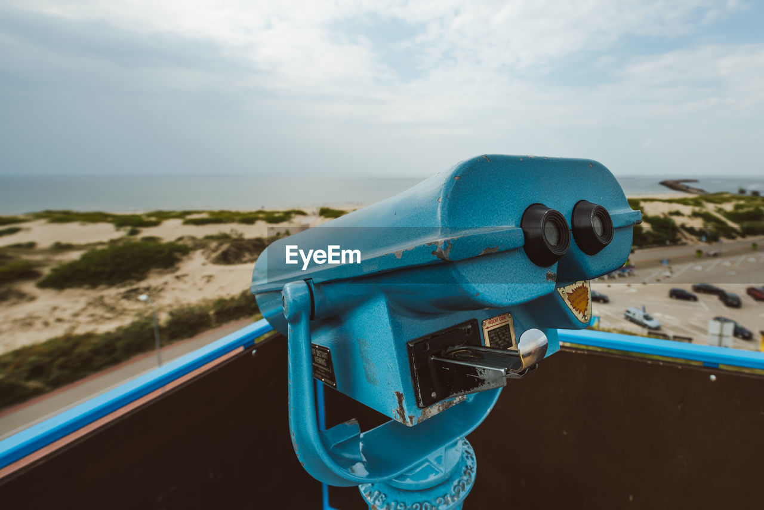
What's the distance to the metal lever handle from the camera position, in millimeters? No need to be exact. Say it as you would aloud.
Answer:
four hundred twelve millimetres
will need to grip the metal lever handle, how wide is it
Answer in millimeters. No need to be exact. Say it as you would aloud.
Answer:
forty-one millimetres
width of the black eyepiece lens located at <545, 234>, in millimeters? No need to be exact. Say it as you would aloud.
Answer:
fifty-eight millimetres
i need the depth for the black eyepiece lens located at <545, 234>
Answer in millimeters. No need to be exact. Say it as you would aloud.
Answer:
four hundred six millimetres
